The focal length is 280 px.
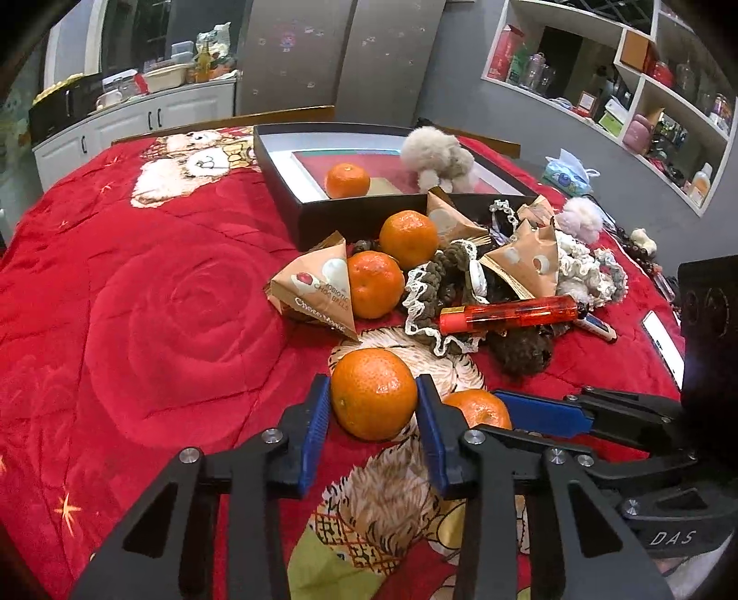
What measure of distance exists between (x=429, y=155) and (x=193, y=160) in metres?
0.278

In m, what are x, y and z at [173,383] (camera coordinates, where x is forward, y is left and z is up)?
(0.111, 0.097, -0.036)

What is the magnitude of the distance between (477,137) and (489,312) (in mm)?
916

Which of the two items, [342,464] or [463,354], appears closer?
[342,464]

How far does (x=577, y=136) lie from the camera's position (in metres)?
0.659

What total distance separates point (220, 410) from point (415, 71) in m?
1.581

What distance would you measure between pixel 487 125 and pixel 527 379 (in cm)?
125.9

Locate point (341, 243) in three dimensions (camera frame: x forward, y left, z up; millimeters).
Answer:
(154, 16, 36)

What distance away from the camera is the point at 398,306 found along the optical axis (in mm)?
172

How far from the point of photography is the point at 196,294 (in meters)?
0.148

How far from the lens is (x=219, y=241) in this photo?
18.4cm

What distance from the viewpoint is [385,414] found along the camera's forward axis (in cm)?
10.1

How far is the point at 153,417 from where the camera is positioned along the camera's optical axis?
9.7 centimetres

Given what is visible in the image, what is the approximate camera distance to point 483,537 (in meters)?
0.041

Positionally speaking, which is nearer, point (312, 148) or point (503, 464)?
point (503, 464)

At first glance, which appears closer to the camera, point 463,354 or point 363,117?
point 463,354

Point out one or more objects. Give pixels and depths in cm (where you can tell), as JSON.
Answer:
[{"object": "phone", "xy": [664, 341]}, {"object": "beige plush toy", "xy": [436, 156], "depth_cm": 25.3}, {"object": "orange lighter", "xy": [507, 314], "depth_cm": 14.1}, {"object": "black box", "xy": [295, 203], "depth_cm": 16.6}, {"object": "dark furry toy", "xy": [521, 346], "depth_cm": 13.7}, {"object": "tangerine", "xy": [373, 393], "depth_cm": 10.1}]

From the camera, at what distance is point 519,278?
162mm
